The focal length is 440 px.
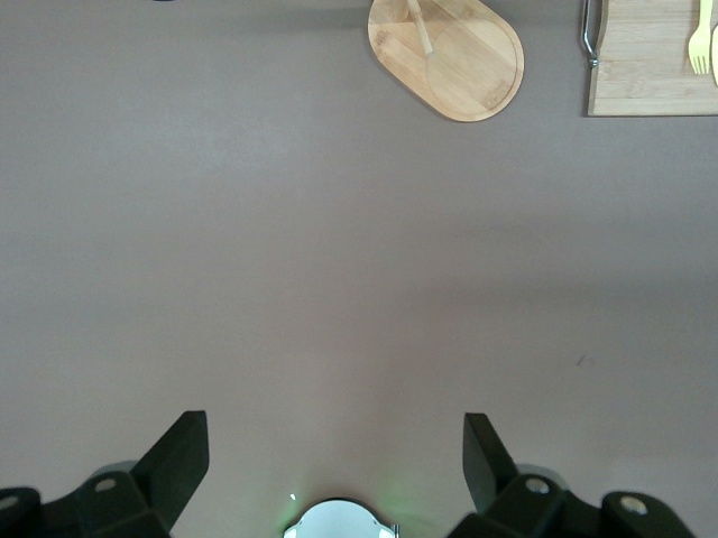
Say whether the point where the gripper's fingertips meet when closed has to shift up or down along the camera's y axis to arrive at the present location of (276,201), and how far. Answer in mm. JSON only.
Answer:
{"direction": "up", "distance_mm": 166}

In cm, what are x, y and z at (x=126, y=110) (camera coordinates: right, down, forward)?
(-32.7, -22.6, 59.6)

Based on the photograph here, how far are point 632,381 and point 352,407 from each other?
441 millimetres

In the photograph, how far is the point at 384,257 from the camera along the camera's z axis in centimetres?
63.7

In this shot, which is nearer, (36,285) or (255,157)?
(255,157)

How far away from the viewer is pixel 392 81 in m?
0.582

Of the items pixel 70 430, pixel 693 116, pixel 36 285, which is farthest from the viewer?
pixel 70 430

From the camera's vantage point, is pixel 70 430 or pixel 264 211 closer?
pixel 264 211

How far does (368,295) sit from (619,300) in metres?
0.376

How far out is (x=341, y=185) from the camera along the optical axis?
615 mm

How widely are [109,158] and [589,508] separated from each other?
2.264ft

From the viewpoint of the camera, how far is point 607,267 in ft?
2.086

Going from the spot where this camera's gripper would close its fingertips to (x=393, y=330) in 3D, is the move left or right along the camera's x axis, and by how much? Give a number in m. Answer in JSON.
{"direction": "right", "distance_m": 0.057}

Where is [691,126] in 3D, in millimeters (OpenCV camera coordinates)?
(450, -202, 589)

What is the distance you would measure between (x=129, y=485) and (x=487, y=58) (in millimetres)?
610

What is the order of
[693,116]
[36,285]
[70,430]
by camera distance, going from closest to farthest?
[693,116]
[36,285]
[70,430]

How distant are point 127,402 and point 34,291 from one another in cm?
22.1

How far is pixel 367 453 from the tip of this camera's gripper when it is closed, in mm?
595

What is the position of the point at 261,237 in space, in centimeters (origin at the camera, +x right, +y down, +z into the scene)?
(-14.6, -5.3, 63.3)

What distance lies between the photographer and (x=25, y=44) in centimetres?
57.9

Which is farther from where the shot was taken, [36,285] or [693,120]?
[36,285]

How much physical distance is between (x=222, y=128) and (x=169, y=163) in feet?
0.299

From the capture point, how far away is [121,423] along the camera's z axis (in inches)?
27.81

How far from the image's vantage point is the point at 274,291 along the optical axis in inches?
25.65

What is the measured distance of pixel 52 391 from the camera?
0.695 metres

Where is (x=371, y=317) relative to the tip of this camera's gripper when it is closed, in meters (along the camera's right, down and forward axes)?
(0.024, 0.004, 0.494)

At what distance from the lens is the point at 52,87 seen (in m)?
0.591
